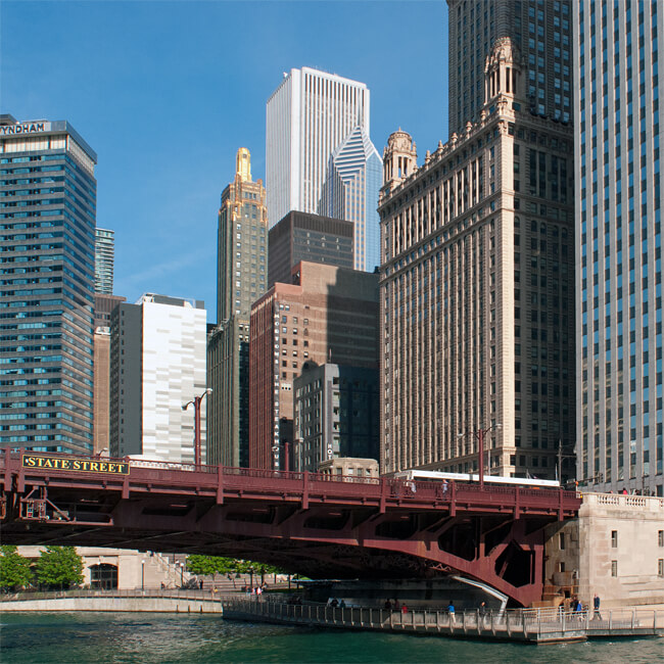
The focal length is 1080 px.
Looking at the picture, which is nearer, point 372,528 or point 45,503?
point 45,503

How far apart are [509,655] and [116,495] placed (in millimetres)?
27395

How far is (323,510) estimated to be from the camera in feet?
253

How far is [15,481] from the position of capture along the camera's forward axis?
65.6 m

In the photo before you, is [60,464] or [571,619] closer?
[60,464]

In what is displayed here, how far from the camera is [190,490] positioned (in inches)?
2746

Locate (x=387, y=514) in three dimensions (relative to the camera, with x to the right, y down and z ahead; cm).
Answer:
(405, 1327, 7869)

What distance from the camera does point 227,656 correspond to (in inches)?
2943

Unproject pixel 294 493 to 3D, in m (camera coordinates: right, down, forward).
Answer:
(-2.52, 10.93, 73.00)

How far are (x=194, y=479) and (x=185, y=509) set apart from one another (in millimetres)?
7425

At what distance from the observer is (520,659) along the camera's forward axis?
6788 centimetres

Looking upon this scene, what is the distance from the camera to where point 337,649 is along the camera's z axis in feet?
251

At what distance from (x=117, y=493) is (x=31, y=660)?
15.0 meters

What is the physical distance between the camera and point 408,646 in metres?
76.4

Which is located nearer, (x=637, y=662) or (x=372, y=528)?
(x=637, y=662)

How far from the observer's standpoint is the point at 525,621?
252 feet

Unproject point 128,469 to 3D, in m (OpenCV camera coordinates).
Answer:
(-12.71, 8.57, 67.44)

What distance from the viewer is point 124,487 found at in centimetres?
6750

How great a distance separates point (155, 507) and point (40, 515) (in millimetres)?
8967

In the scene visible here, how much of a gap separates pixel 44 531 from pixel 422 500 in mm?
26906

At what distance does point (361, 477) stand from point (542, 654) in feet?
58.8
